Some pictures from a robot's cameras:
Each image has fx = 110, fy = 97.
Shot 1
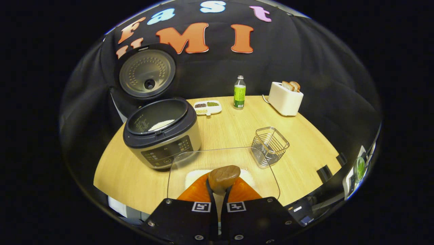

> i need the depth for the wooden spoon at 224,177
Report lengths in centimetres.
The wooden spoon at 224,177 has a depth from the camera of 10.2 cm.
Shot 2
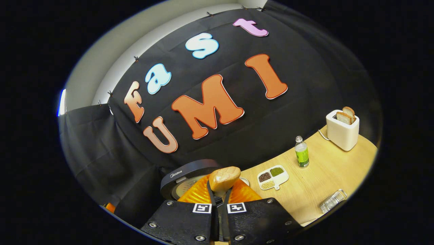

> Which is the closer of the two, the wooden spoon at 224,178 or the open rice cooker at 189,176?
In this photo, of the wooden spoon at 224,178 and the open rice cooker at 189,176, the one closer to the camera is the wooden spoon.
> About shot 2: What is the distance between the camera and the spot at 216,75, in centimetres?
The distance from the camera to the spot at 216,75 comes out to 57.9 cm.
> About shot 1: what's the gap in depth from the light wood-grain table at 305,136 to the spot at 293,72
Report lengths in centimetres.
The offset in depth of the spot at 293,72 relative to the light wood-grain table at 305,136 is 32.5 cm.
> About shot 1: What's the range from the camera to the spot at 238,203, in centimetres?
The spot at 238,203 sits 6.6 cm from the camera.
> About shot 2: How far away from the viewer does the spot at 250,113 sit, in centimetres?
From the lens, the spot at 250,113 is about 62.4 cm away.
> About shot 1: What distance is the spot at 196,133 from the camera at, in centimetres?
Looking through the camera, the spot at 196,133 is about 28.6 cm away.
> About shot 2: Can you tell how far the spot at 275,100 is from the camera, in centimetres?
From the look of it, the spot at 275,100 is 57.7 cm from the camera.
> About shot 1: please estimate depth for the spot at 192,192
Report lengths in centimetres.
The spot at 192,192 has a depth from the camera of 8.9 cm.
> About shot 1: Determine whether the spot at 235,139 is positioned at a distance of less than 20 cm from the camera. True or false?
false
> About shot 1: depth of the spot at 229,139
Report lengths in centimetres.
The z-distance from the camera to the spot at 229,139 is 41.2 cm.
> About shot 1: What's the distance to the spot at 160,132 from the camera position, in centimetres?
The distance from the camera to the spot at 160,132 comes out to 22.3 cm.
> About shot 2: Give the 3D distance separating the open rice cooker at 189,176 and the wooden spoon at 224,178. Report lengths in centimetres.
The direct distance between the open rice cooker at 189,176 and the wooden spoon at 224,178 works out to 15.2 cm.
